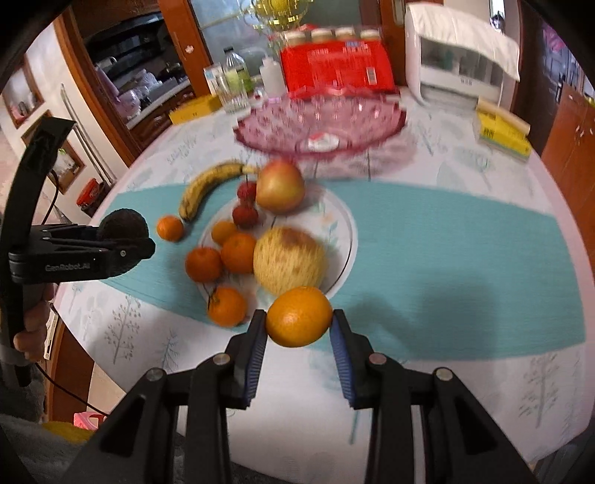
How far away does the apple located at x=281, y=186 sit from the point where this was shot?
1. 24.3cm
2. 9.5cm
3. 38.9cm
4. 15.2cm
1
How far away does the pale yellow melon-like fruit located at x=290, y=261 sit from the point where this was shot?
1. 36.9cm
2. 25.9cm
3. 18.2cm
3
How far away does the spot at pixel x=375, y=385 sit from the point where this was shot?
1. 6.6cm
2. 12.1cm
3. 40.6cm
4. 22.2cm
1
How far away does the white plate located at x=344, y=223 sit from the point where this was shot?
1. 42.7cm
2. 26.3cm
2
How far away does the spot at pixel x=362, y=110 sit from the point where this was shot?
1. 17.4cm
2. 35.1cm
2
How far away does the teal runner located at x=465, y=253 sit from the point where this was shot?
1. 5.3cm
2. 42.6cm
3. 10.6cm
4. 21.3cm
4
